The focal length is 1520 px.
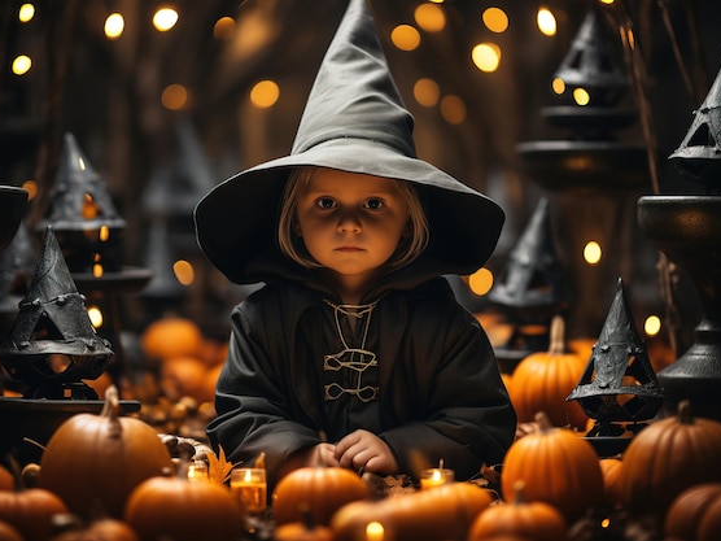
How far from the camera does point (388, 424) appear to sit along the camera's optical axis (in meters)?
4.37

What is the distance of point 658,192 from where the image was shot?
16.7ft

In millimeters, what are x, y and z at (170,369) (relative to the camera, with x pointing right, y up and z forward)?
(-848, -440, 6753)

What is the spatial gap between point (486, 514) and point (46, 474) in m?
1.11

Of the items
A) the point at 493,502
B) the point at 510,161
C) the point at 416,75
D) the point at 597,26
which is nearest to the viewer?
the point at 493,502

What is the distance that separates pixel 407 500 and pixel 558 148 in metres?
2.69

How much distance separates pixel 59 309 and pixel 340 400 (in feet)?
2.76

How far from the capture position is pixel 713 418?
434 centimetres

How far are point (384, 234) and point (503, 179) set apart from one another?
477 centimetres

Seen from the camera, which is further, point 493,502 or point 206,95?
point 206,95

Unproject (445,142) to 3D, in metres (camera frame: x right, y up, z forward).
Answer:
(0.66, 1.00, 11.85)

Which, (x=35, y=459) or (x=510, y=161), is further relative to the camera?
(x=510, y=161)

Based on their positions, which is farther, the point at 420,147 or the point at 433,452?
the point at 420,147

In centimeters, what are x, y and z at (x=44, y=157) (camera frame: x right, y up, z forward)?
(-120, 43, 574)

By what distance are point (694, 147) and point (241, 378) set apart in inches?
57.1

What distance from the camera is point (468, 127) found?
8.90 meters

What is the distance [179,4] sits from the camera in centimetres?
787

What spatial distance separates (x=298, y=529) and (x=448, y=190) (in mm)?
1564

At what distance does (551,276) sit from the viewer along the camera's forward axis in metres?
5.68

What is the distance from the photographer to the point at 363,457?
4.04 meters

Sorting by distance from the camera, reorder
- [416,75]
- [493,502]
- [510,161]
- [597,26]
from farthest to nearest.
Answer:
[416,75] > [510,161] > [597,26] > [493,502]

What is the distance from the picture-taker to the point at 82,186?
5.57 m

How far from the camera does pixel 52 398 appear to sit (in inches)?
166
